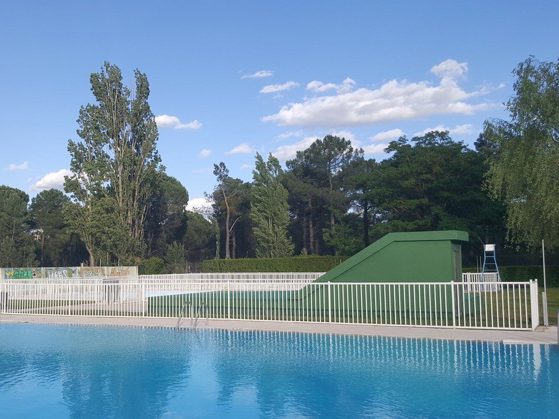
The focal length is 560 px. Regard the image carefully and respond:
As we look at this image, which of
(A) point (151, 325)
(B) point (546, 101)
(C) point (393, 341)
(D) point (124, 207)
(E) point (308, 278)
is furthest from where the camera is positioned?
(D) point (124, 207)

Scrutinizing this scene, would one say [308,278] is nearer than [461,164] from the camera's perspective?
Yes

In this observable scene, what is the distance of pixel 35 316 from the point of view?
728 inches

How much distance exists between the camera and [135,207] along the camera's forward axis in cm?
4251

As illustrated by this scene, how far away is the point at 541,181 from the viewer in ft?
74.3

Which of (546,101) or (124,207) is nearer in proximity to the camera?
(546,101)

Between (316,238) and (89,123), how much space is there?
3096cm

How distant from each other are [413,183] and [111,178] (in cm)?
2302

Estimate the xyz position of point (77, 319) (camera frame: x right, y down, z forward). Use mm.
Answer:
(-6480, 3525, 17510)

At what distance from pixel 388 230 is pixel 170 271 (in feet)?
60.4

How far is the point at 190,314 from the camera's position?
16.9m

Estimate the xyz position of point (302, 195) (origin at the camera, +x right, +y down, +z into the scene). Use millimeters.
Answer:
(2449, -1502, 62743)

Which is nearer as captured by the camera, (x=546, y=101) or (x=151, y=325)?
(x=151, y=325)

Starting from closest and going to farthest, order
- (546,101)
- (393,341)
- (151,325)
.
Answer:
(393,341), (151,325), (546,101)

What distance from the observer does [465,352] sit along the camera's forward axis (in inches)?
462

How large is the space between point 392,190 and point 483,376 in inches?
1450

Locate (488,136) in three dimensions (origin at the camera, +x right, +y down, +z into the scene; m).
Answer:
(10.45, -3.68, 29.50)

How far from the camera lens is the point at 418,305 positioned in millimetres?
16513

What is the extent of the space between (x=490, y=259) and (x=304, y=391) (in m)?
40.3

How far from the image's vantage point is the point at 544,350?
38.8 ft

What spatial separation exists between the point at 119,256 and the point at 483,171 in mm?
27740

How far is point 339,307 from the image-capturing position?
17768mm

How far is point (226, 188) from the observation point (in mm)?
69144
